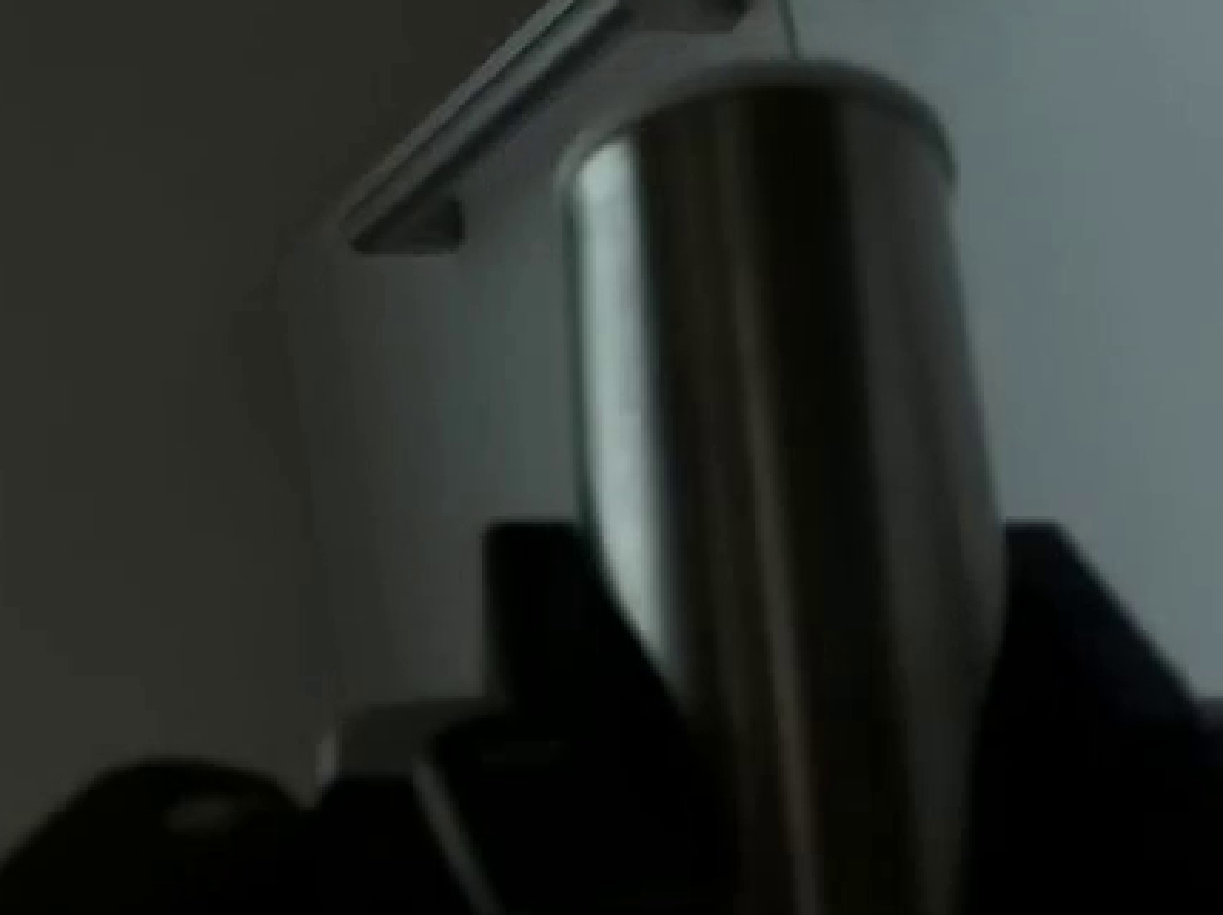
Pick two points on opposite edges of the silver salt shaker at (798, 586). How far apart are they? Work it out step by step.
Physical span ≈ 2.6 cm
Endpoints: (624, 612), (1004, 557)
Span in pixels = √((1004 - 624)² + (612 - 557)²) = 384 px
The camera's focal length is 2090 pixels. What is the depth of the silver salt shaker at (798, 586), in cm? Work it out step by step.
Depth = focal length × physical span / span in pixels = 2090 × 2.6 / 384 = 14.2 cm
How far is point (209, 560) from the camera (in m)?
0.750
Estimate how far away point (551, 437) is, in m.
0.609
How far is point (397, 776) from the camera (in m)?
0.127
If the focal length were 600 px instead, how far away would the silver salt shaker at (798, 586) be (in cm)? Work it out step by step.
Depth = focal length × physical span / span in pixels = 600 × 2.6 / 384 = 4.1 cm
